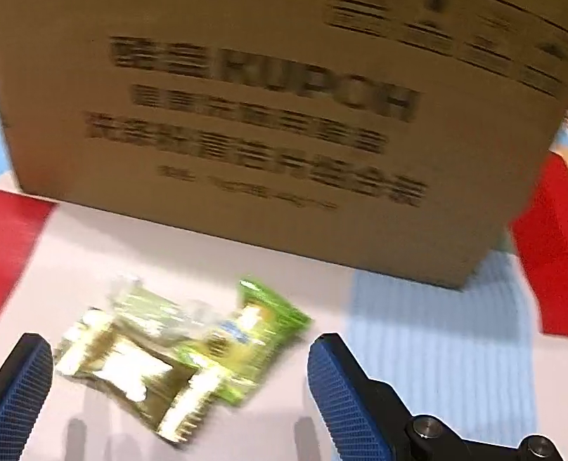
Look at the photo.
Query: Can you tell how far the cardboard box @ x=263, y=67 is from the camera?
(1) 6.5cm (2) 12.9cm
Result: 2
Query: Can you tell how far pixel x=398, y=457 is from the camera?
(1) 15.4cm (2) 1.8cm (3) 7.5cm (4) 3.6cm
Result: 3
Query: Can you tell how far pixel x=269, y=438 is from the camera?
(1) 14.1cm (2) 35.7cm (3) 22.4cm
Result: 1
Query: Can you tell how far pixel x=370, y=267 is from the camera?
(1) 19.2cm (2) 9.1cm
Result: 1
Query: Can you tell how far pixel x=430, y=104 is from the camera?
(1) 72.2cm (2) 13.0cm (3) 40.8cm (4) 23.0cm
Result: 2
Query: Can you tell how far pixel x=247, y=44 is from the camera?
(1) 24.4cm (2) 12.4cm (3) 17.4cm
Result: 2
